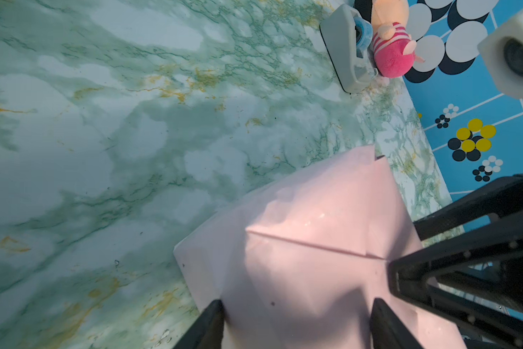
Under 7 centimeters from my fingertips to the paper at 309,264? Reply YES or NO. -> YES
